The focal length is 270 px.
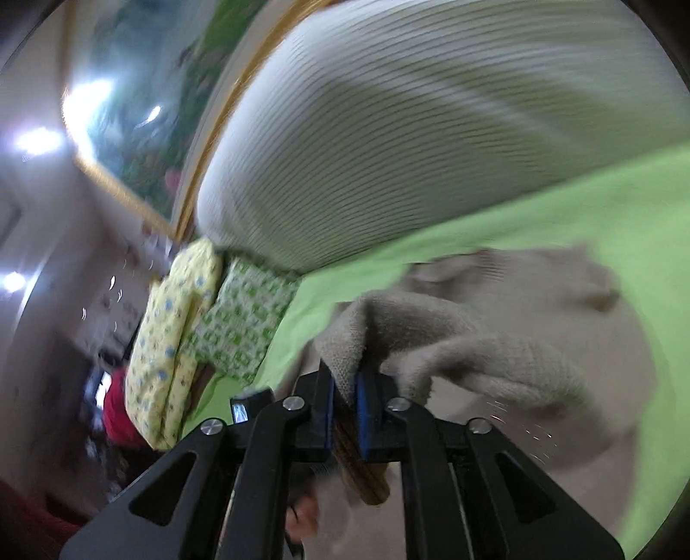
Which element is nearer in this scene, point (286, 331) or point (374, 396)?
point (374, 396)

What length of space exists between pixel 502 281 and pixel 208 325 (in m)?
0.661

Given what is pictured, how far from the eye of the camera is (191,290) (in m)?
0.643

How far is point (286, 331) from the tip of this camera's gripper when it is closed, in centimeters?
50.0

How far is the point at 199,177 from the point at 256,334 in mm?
578

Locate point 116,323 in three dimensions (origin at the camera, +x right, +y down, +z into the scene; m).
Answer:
(-2.653, 0.446, 2.231)

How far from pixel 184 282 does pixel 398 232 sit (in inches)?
23.31

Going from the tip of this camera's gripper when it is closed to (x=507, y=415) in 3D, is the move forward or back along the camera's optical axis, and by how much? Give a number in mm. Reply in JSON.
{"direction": "forward", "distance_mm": 69}

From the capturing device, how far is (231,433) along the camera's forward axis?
63mm

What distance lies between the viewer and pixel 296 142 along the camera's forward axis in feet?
1.077

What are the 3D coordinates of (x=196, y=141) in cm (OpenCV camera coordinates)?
(-44.8, -44.0, 63.4)

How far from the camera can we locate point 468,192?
12.19 inches

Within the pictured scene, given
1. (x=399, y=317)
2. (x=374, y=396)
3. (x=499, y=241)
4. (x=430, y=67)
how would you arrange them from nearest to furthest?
(x=374, y=396)
(x=399, y=317)
(x=430, y=67)
(x=499, y=241)

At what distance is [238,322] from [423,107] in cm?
62.2

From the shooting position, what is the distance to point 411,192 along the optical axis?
34.5cm

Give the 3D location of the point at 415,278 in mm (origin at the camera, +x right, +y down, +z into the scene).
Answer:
(108, -10, 382)

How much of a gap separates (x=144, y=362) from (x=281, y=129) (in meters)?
0.672

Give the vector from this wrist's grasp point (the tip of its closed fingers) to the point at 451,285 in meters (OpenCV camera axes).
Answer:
(0.142, -0.036, 0.199)

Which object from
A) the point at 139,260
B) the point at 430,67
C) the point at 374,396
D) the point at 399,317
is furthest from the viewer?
the point at 139,260

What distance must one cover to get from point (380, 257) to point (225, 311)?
434 millimetres

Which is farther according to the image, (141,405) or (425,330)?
(141,405)

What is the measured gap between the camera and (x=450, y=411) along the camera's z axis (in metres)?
0.237

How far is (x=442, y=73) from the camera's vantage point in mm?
196

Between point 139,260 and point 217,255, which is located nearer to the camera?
point 217,255

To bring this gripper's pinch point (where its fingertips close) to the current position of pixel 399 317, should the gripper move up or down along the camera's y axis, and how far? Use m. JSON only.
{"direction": "up", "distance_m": 0.022}

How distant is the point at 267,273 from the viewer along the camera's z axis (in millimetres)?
667

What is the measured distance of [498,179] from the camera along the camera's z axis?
0.274 metres
